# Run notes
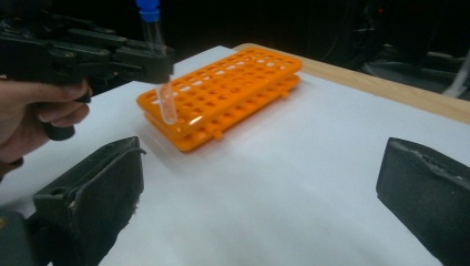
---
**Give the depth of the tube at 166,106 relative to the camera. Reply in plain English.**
I'd estimate 215 millimeters.

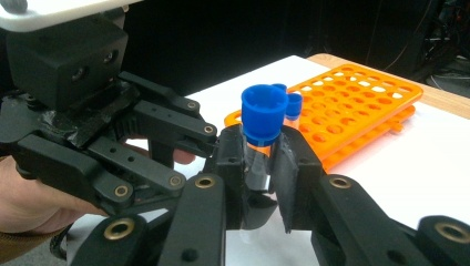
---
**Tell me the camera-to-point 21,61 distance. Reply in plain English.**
The camera is 110 millimeters from point 21,61.

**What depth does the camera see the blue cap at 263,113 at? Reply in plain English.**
Maybe 71 millimeters.

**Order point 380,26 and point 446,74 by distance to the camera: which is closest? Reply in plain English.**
Point 380,26 is closer.

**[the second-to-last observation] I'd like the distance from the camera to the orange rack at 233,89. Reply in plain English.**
343 millimeters or so.

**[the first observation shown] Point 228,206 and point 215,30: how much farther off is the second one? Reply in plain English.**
By about 1102 millimeters.

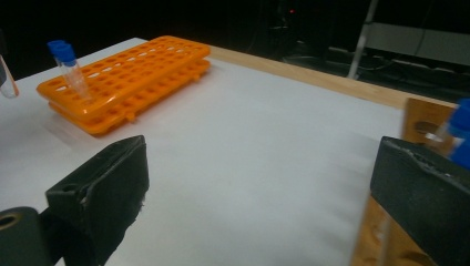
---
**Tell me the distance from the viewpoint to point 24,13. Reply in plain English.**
About 842 millimeters.

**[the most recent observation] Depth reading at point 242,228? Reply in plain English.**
Somewhere near 216 millimeters.

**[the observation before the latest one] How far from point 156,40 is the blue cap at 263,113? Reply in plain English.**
About 934 millimeters.

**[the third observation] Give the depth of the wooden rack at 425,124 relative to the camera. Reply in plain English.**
It's 185 millimeters away.

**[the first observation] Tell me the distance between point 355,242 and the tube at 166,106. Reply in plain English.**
It's about 203 millimeters.

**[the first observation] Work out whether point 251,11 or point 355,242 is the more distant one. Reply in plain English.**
I think point 251,11.

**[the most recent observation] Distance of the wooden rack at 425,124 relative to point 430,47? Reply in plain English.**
approx 1555 millimeters

